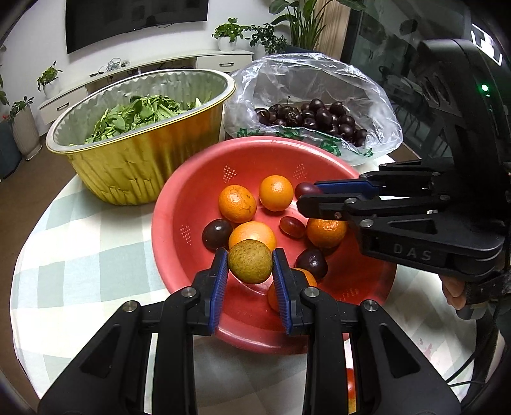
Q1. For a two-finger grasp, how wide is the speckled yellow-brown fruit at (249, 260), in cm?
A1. ~2.6 cm

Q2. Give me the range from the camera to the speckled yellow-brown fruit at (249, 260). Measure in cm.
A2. ~10.6 cm

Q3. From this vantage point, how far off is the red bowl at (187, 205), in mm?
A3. ~153 mm

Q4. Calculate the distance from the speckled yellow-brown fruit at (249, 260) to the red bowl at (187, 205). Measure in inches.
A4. ~2.9 in

